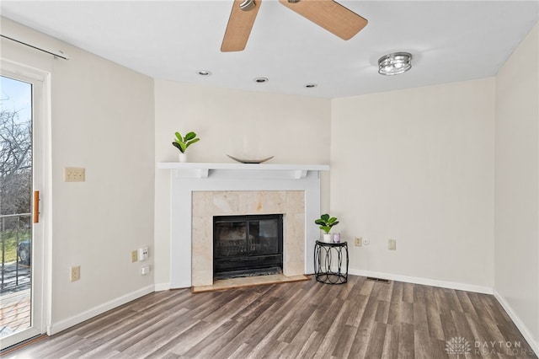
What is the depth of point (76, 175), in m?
2.47
